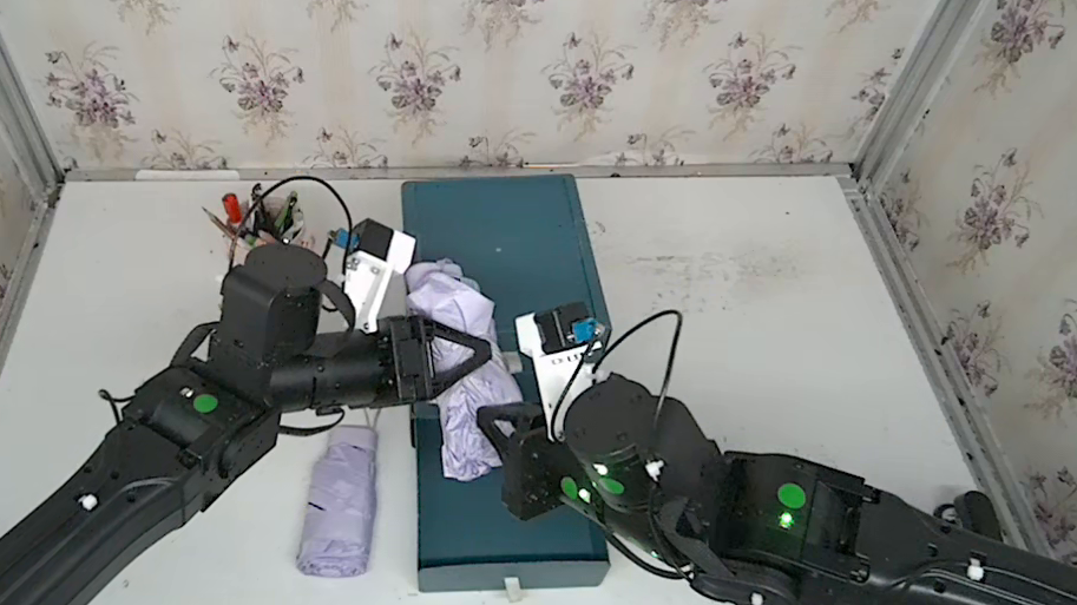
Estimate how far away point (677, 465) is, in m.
0.47
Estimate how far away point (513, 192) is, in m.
0.90
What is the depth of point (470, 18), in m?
1.10
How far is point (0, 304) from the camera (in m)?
1.14
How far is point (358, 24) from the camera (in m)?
1.10
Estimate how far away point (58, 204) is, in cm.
120.3
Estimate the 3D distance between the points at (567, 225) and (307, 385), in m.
0.36
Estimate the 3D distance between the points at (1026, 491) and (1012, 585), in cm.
65.9
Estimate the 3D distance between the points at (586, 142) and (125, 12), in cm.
64.6
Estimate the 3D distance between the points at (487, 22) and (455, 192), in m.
0.31
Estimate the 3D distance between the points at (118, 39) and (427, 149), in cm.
43.8
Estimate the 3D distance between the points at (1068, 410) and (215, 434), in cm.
91.1
